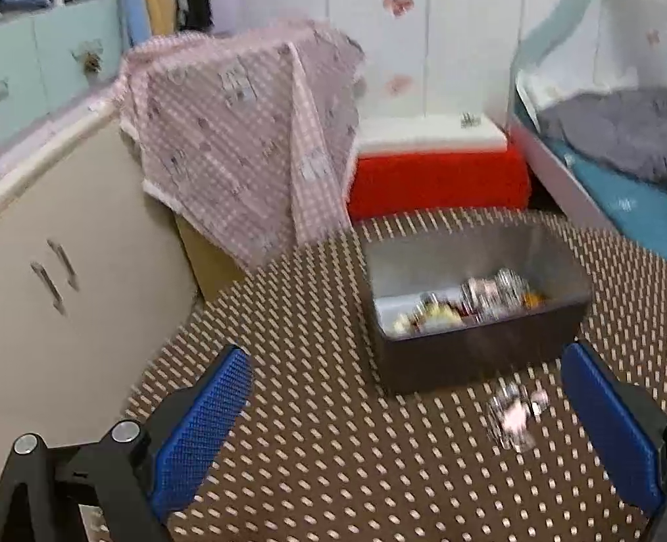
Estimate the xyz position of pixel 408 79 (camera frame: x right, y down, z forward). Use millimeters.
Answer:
(284, -773, 1500)

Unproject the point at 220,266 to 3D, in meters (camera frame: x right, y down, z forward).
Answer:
(-0.347, -0.011, 1.216)

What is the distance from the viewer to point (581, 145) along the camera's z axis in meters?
1.091

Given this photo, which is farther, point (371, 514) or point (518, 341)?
point (518, 341)

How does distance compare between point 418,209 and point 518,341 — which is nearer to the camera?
point 518,341

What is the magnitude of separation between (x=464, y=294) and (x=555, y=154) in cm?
112.6

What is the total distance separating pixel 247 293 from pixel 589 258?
326 millimetres

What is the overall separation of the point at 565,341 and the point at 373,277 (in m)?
0.148

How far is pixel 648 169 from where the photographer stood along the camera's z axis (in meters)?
0.897

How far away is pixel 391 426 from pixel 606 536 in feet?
0.506

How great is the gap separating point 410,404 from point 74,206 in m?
0.781

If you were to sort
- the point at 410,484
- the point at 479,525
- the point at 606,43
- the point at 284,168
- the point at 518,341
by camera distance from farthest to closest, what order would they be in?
the point at 606,43, the point at 284,168, the point at 518,341, the point at 410,484, the point at 479,525

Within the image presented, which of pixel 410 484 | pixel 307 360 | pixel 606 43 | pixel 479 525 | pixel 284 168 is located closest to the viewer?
pixel 479 525

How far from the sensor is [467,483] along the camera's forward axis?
207 millimetres

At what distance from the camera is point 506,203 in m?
1.451

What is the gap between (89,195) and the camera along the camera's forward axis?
763 millimetres

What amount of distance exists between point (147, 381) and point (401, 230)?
28.1cm

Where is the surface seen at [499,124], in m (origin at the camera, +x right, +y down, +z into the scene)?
(0.711, -0.638, 1.585)

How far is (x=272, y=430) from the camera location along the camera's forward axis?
0.255m

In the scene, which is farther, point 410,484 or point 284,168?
point 284,168

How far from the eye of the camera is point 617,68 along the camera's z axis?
1.319 metres

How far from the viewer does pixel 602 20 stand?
3.949 feet

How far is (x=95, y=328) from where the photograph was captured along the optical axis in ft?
2.526
